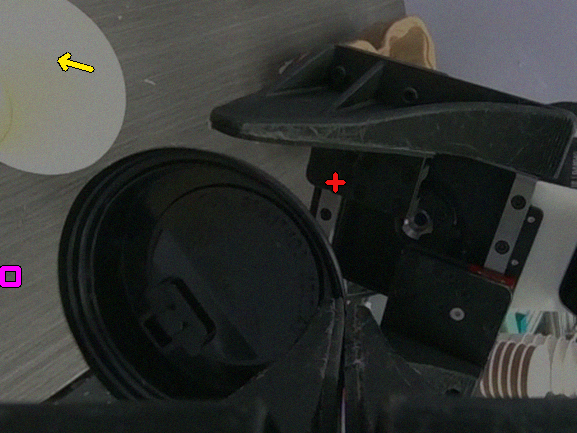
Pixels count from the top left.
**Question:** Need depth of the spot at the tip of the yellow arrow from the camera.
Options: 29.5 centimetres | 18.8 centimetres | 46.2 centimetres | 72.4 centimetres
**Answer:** 29.5 centimetres

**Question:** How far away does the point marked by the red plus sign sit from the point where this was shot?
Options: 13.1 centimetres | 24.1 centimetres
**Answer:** 24.1 centimetres

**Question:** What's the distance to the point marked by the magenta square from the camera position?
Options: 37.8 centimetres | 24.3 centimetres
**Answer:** 37.8 centimetres

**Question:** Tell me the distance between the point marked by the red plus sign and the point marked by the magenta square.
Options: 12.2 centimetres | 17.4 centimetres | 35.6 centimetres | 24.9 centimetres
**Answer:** 24.9 centimetres

